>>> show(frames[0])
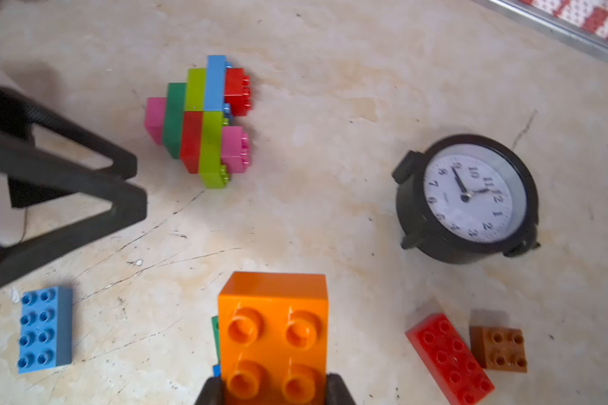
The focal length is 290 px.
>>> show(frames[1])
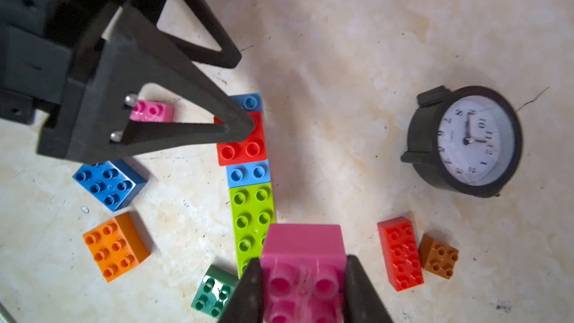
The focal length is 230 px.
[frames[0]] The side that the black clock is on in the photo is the right.
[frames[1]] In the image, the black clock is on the right.
